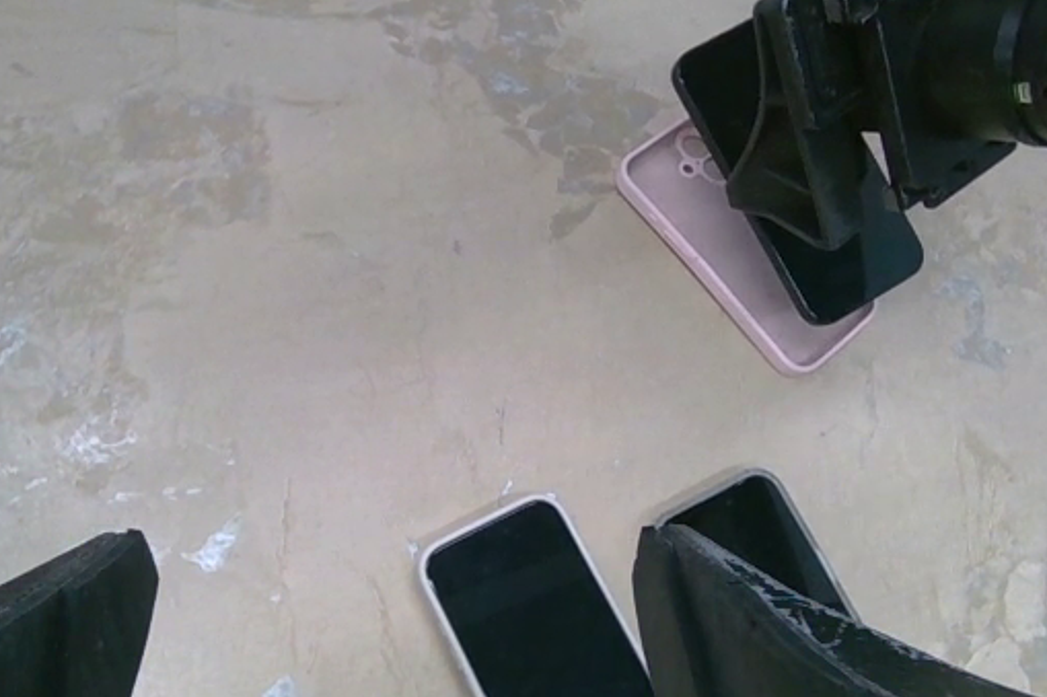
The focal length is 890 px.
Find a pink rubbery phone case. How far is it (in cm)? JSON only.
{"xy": [669, 177], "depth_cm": 49.2}
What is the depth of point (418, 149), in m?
0.471
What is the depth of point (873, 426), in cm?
46.4
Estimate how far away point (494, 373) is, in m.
0.437
